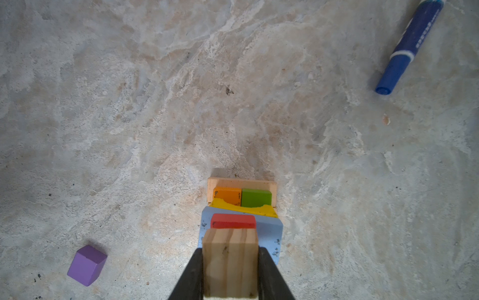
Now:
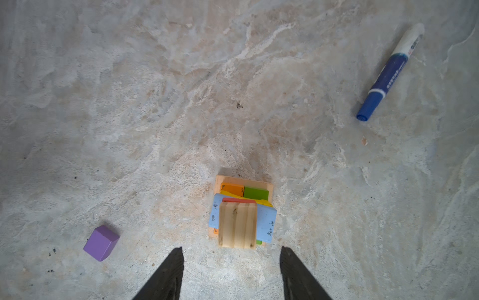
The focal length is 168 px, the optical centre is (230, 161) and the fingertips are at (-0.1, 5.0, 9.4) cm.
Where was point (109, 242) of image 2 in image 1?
[94, 265]
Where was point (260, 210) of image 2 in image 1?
[262, 226]
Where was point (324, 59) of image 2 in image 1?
[331, 20]
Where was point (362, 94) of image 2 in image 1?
[382, 60]
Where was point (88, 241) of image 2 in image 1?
[71, 265]
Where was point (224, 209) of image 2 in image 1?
[210, 248]
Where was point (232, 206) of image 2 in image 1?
[221, 242]
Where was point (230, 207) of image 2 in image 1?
[218, 245]
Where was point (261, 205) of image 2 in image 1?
[262, 217]
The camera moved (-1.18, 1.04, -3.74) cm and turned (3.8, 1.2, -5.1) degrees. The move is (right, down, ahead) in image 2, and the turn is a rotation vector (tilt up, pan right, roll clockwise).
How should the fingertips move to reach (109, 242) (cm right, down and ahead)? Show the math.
Match in image 1: (94, 265)
Lens distortion: small
With the camera's turn undone = (94, 265) rotated by (-3.8, -1.2, 5.1) degrees = (72, 269)
Shift in x = 72 - 109 = -37 px
Pixels from centre = 72 - 230 = -158 px
Depth = (focal length × move right - pixels from centre × move ahead) / shift = (168 × (-1.18) - (-158) × (-3.74)) / (-37) = (-198.24 - 590.92) / (-37) = -789.16 / (-37) = 21.3 cm
Right of the camera ≈ -15.3 cm
Down from the camera ≈ 9.6 cm
From the fingertips = (right, down, depth) - fingertips = (-15.3, 9.6, 21.3) - (-0.1, 5.0, 9.4) = (-15.2, 4.6, 11.9) cm
Between the fingers? no
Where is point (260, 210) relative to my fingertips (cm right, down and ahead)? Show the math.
Match in image 1: (262, 226)
Lens distortion: small
With the camera's turn undone = (262, 226) rotated by (-3.8, -1.2, 5.1) degrees = (253, 241)
Shift in y = 241 - 210 = 31 px
Pixels from centre = 241 - 161 = 80 px
Depth = (focal length × move down - pixels from centre × move ahead) / shift = (168 × 1.04 - 80 × (-3.74)) / 31 = (174.72 - (-299.2)) / 31 = 473.92 / 31 = 15.3 cm
Right of the camera ≈ 2.7 cm
Down from the camera ≈ 4.1 cm
From the fingertips = (right, down, depth) - fingertips = (2.7, 4.1, 15.3) - (-0.1, 5.0, 9.4) = (2.8, -0.9, 5.9) cm
Between the fingers? no
